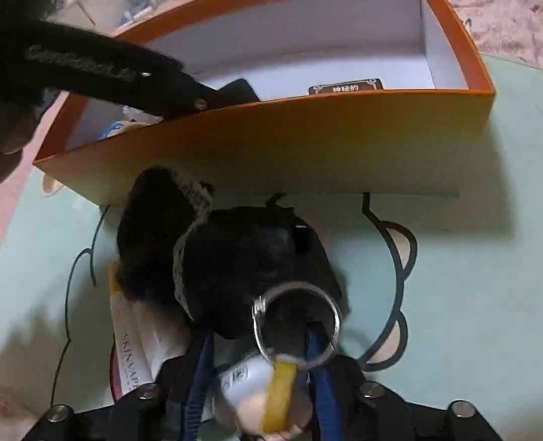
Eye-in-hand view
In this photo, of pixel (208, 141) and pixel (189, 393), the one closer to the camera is pixel (189, 393).
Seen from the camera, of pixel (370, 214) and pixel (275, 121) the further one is pixel (370, 214).
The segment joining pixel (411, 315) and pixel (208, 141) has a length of 4 in.
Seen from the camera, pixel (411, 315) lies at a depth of 5 in.
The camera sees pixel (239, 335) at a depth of 4 in.
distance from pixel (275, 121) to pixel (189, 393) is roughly 4 in
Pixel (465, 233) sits 5 in from the camera.
